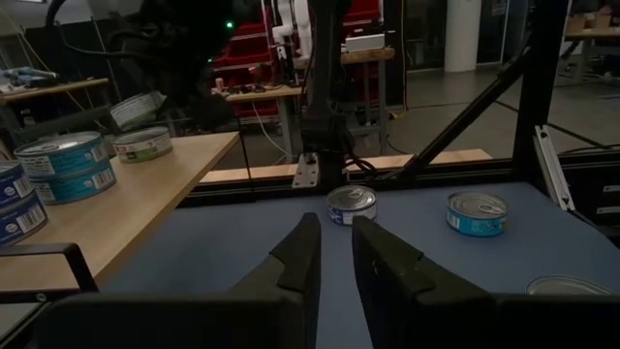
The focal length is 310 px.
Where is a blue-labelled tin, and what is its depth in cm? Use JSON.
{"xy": [477, 208], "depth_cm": 46.2}
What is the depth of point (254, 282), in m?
0.062
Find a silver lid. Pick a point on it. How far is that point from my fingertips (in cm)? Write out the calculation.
Where the fingertips would meet: pixel (341, 232), depth ≈ 11.0 cm
Silver lid: pixel (352, 197), depth ≈ 54.5 cm
Forward = object depth - fingertip depth = 54.5 - 11.0 = 43.5 cm
Right of the fingertips ≈ 5.9 cm
Down from the fingertips ≈ 1.6 cm
Straight-line distance = √(forward² + right² + down²) = √(43.5² + 5.9² + 1.6²) = 43.9 cm
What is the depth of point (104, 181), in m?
0.392
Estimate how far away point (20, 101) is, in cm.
319.5
